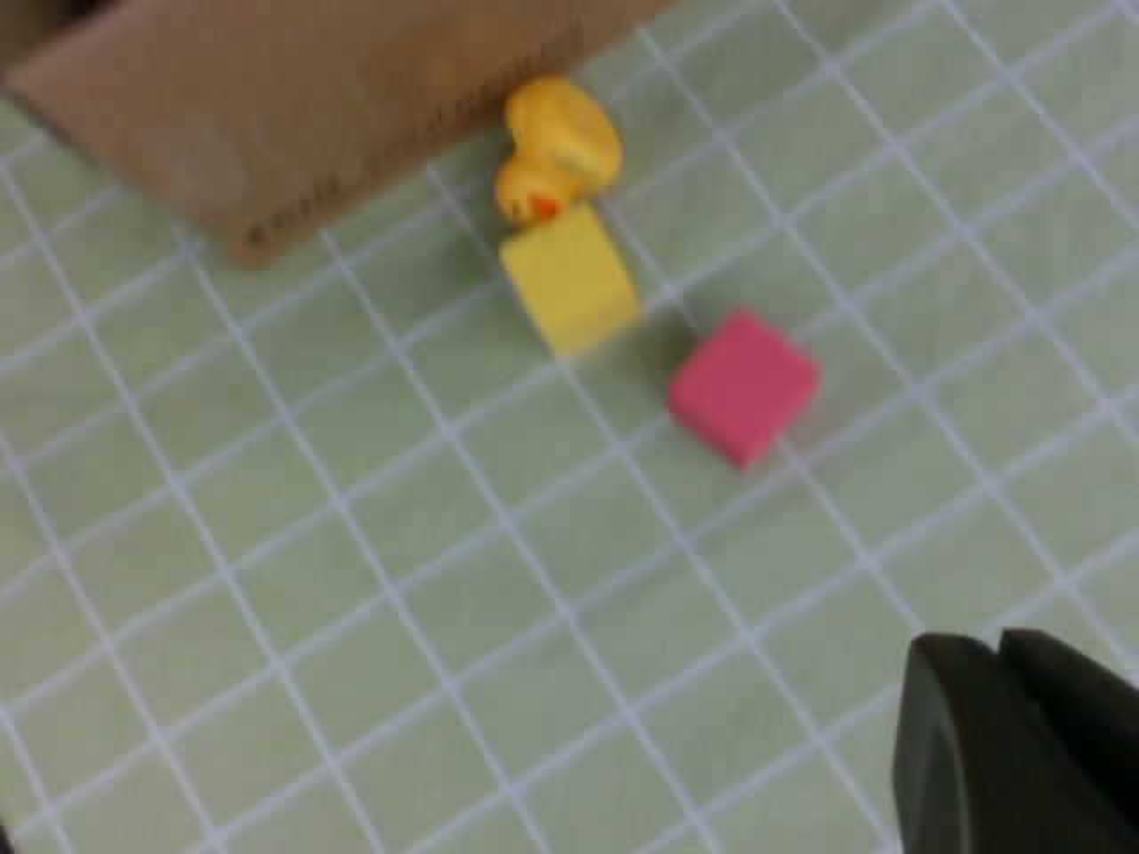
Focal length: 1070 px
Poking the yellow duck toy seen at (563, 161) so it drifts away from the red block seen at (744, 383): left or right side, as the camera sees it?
right

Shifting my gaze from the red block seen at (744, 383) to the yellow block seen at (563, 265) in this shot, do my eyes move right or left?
left

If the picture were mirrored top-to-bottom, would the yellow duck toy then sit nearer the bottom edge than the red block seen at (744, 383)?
yes

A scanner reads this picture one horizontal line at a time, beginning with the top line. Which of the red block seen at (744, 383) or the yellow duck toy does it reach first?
the yellow duck toy

